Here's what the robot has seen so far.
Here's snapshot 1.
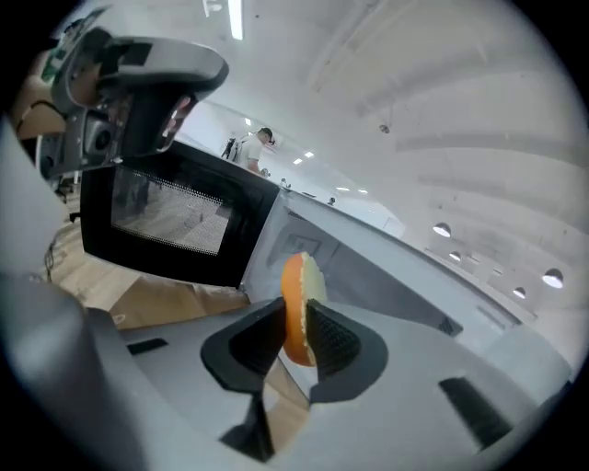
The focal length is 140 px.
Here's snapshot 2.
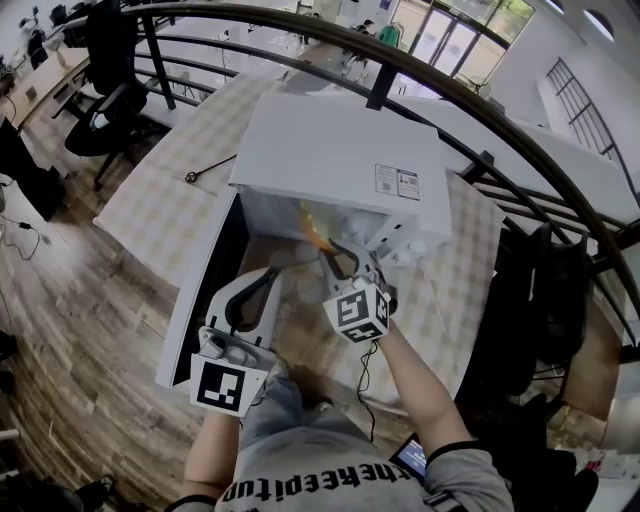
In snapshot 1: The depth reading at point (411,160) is 114.4 inches.
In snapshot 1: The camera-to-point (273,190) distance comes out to 9.6 inches.
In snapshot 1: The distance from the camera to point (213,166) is 7.3 inches.
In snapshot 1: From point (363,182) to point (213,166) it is 164.6 inches.
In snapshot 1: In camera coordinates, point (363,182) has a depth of 140.1 inches.
